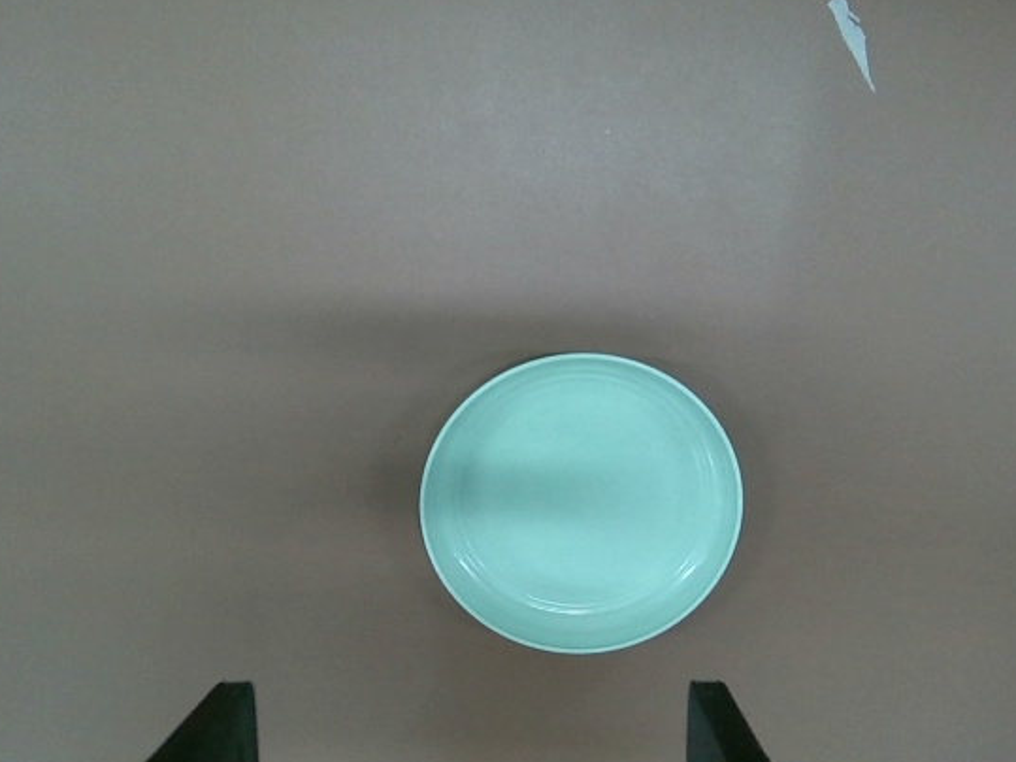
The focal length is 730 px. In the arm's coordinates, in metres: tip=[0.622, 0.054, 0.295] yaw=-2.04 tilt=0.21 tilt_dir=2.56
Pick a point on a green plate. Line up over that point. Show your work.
Green plate: at (583, 506)
Going straight down, the gripper lands at: (513, 385)
Offset right in the image: about 0.042 m
Offset up in the image: about -0.082 m
Image right, in the arm's axes = (cos(yaw), sin(yaw)) = (cos(-2.04), sin(-2.04)) = (-0.452, -0.892)
Image up, in the arm's axes = (-sin(yaw), cos(yaw)) = (0.892, -0.452)
Move = offset right * image right + offset up * image up = 0.042 * (-0.452, -0.892) + (-0.082) * (0.892, -0.452) = (-0.092, 0.000) m
Target = tip + move = (0.622, 0.054) + (-0.092, 0.000) = (0.530, 0.054) m
Length of the move = sqrt((-0.092)^2 + 0.000^2) = 0.092 m
Lined up before moving (within 0.02 m)? 0.092 >= 0.02, so no
